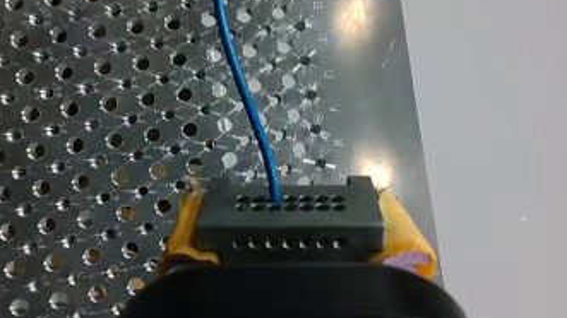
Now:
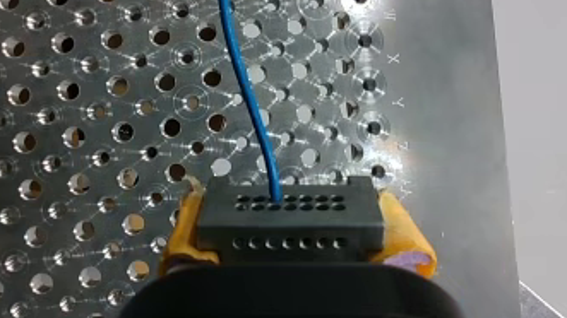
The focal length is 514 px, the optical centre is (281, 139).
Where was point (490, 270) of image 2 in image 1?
out of view
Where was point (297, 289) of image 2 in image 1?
on the gripper
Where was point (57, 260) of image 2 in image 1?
out of view
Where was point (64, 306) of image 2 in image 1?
out of view
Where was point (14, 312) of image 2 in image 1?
out of view
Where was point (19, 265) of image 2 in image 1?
out of view
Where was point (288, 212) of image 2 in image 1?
on the gripper
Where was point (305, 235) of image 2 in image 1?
on the gripper
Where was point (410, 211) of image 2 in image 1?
hidden
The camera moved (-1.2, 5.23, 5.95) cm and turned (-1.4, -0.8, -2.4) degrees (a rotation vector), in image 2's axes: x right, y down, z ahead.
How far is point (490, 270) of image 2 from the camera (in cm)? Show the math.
In image 1: out of view, so can't triangulate
Depth by eye ≈ 24.1 cm
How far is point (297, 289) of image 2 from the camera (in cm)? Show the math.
In image 1: it moves with the camera, so can't triangulate
Depth by eye ≈ 7.5 cm
